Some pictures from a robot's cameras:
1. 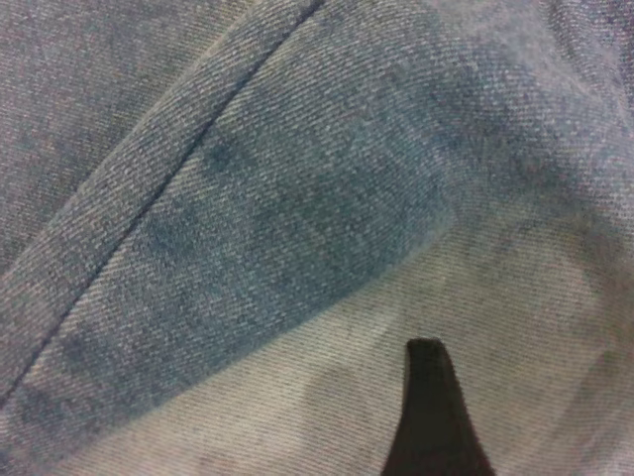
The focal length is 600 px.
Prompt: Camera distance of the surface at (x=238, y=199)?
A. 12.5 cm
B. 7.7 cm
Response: A. 12.5 cm

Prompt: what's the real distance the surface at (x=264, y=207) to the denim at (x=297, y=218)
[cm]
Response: 0.7 cm

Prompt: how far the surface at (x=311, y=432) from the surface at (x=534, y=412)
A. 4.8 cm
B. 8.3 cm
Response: A. 4.8 cm

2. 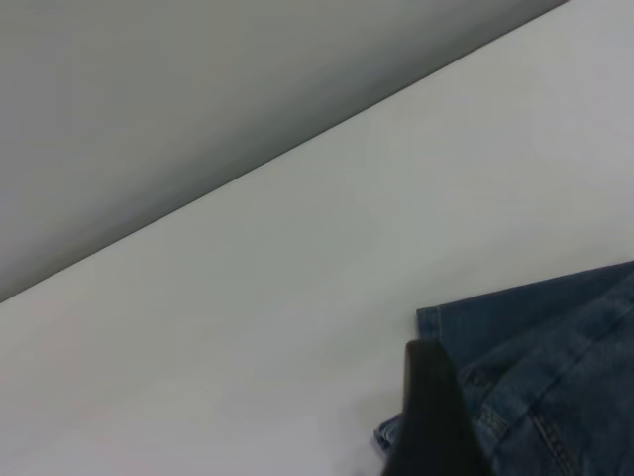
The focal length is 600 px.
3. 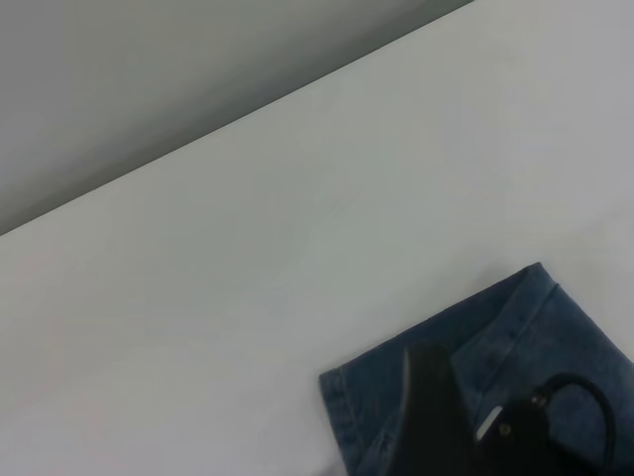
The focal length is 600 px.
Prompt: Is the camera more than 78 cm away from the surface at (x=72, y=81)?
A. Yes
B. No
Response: B. No

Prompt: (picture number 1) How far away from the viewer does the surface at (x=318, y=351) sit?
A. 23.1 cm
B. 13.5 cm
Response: B. 13.5 cm

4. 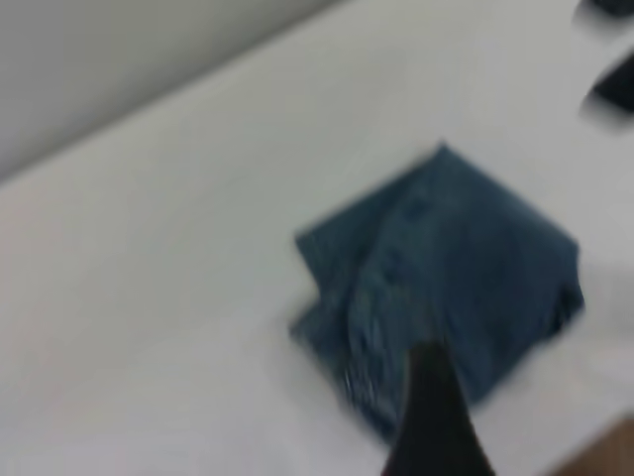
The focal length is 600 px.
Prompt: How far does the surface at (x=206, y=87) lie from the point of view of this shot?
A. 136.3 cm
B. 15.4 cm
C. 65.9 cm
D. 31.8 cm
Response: C. 65.9 cm

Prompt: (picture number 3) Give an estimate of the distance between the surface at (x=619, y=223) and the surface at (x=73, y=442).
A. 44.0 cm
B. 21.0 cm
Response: A. 44.0 cm

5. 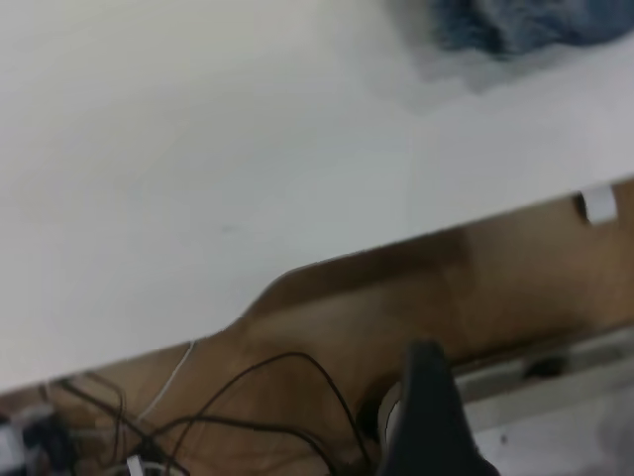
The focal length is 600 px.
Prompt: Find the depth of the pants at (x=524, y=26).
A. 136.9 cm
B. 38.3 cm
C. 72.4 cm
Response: B. 38.3 cm

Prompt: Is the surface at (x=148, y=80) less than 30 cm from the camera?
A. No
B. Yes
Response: A. No

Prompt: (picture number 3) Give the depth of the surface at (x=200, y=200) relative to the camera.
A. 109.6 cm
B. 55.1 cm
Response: B. 55.1 cm

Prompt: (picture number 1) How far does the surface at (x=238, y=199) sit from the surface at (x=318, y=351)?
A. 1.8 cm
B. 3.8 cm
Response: B. 3.8 cm

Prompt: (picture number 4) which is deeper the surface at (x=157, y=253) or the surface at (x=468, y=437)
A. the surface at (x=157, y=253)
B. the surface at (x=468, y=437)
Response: A. the surface at (x=157, y=253)

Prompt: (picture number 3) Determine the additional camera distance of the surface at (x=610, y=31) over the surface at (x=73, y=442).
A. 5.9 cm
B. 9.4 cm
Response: B. 9.4 cm

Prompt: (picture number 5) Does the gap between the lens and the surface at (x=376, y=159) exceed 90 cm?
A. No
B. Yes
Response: A. No

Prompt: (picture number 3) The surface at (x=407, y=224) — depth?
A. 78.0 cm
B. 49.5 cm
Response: B. 49.5 cm

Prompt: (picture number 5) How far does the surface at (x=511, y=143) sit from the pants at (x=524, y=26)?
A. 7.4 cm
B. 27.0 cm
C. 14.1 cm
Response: A. 7.4 cm

